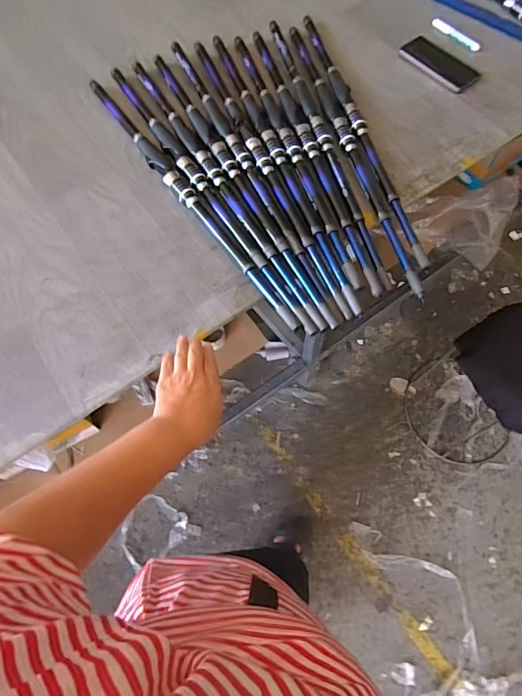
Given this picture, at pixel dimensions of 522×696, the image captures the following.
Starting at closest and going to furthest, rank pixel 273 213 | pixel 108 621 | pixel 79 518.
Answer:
pixel 108 621 → pixel 79 518 → pixel 273 213

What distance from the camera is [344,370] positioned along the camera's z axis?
142.9 cm

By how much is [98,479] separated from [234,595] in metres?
0.199

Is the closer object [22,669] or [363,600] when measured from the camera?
[22,669]

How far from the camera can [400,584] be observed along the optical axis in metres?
1.164

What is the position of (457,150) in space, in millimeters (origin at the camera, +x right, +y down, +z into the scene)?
(352, -352, 755)

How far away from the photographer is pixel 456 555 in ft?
3.905

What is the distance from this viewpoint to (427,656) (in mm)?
1093

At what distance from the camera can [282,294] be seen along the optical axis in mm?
626

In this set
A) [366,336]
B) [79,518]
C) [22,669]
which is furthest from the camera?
[366,336]

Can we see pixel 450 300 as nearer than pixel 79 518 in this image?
No

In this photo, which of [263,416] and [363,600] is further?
[263,416]

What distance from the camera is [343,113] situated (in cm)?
76.3

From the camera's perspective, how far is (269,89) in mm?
802

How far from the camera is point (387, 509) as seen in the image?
48.83 inches

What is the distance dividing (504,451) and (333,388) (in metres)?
0.547

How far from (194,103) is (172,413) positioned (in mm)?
601

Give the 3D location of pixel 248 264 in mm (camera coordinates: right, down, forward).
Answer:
(-18, -123, 640)

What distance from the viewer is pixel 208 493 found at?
50.13 inches

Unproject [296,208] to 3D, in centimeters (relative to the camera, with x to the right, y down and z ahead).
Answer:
(5.7, -22.2, 68.4)

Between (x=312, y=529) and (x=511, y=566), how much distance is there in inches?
21.75

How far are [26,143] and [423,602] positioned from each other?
4.572 ft

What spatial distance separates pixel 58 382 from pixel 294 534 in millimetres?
873
